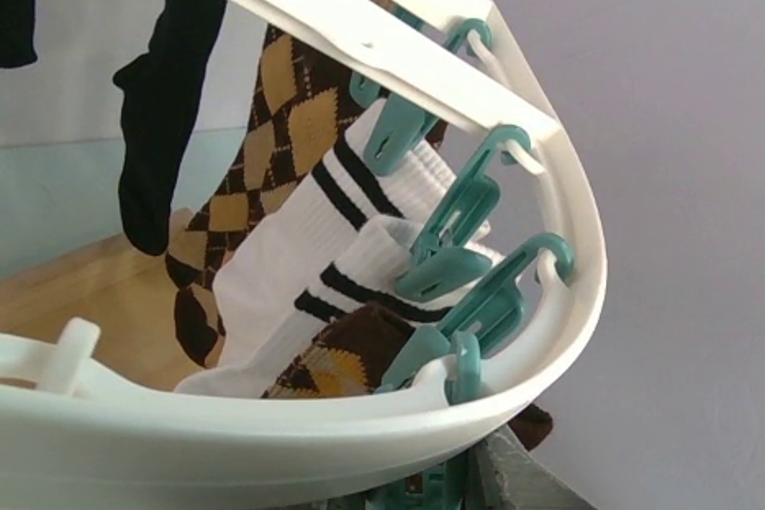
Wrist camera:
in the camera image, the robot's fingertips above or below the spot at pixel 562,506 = above
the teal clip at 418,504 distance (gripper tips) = 2.0 centimetres
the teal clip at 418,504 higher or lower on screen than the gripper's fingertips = lower
